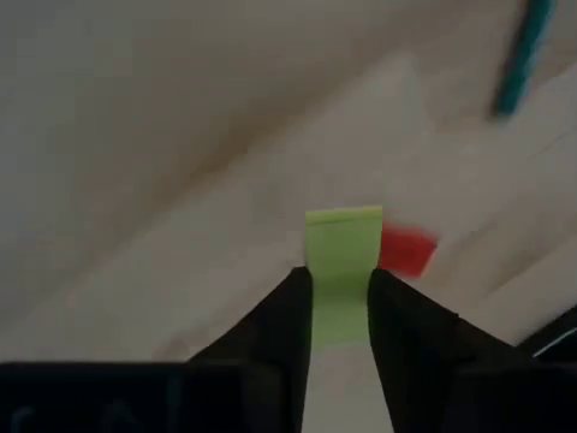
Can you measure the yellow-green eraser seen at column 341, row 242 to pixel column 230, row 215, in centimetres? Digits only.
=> 6.0
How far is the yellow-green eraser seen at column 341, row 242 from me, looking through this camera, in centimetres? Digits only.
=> 9.9
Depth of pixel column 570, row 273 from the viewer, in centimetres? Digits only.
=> 22.2
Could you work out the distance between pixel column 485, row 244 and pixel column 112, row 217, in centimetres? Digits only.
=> 16.9
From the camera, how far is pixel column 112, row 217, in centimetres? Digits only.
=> 13.5
